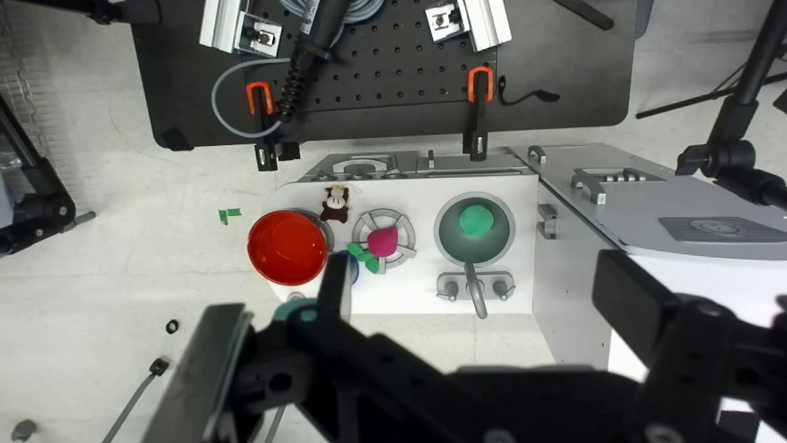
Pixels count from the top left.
Confirm or deny: the red bowl near (288, 248) is wider than 14 in. Return a boolean.
False
Find the distance between the red bowl near (288, 248) and the camera. A rough figure will do.
37 in, roughly.
What's the depth to the brown plush toy near (334, 205)? A rough figure will do.
About 35 in from the camera.
